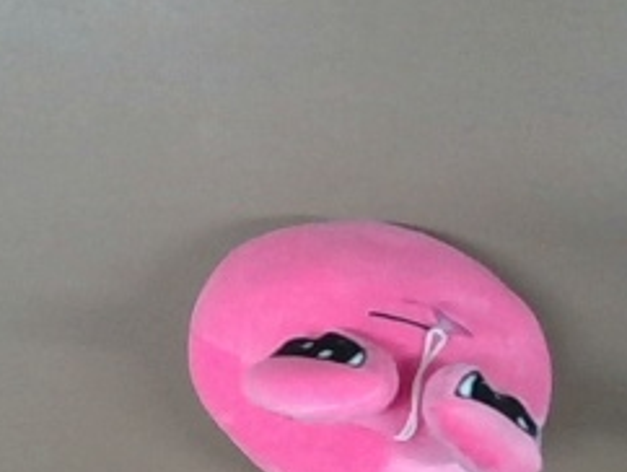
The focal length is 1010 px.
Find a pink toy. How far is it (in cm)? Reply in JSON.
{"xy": [379, 374], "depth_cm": 40.1}
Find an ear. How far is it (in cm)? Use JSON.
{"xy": [465, 413], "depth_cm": 40.6}
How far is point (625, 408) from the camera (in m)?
0.566
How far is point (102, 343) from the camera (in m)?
0.580
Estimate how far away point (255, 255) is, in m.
0.498
